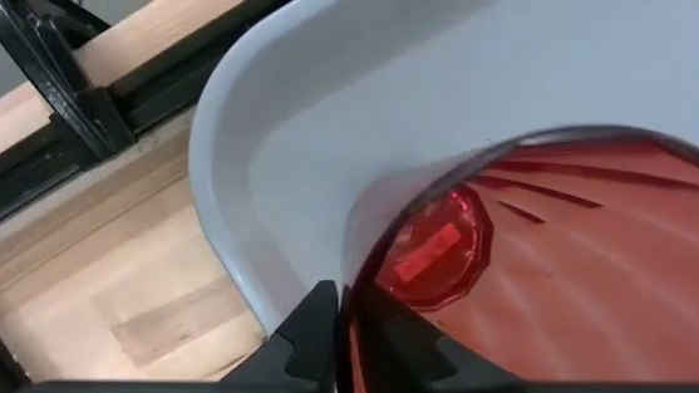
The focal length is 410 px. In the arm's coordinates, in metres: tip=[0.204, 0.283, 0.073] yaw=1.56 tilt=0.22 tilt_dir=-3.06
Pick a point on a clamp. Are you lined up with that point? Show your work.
Clamp: at (58, 75)
Going straight down, the gripper lands at: (339, 248)
Error right in the picture ≈ -0.105 m
Error up in the picture ≈ 0.072 m
Picture right, in the arm's axes = (cos(yaw), sin(yaw)) = (cos(1.56), sin(1.56)) = (0.011, 1.000)
Picture up, in the arm's axes = (-sin(yaw), cos(yaw)) = (-1.000, 0.011)
Move = error right × picture right + error up × picture up = -0.105 × (0.011, 1.000) + 0.072 × (-1.000, 0.011) = (-0.073, -0.104) m
New position = tip + move = (0.204, 0.283) + (-0.073, -0.104) = (0.131, 0.179) m
Distance to move = √((-0.073)² + (-0.104)²) = 0.127 m
Lined up (within 0.02 m)? 0.127 ≥ 0.02, so no
